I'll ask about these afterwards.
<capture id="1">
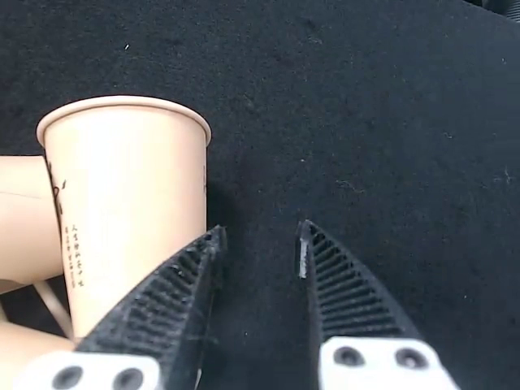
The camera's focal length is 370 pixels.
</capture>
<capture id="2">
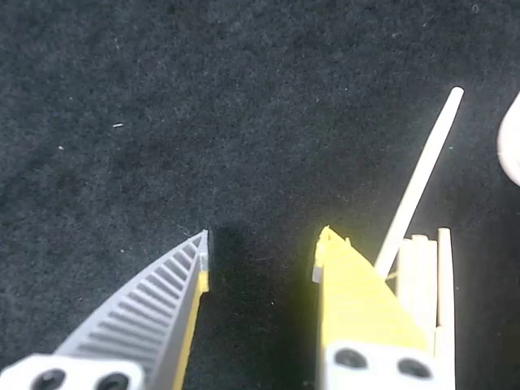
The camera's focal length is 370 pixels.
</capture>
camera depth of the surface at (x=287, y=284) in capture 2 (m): 0.137
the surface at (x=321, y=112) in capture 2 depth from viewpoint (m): 0.135
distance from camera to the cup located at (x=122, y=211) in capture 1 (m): 0.142
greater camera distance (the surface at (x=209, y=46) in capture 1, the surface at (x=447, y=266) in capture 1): surface at (x=209, y=46) in capture 1
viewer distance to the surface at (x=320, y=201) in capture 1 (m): 0.213
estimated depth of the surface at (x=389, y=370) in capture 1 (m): 0.081
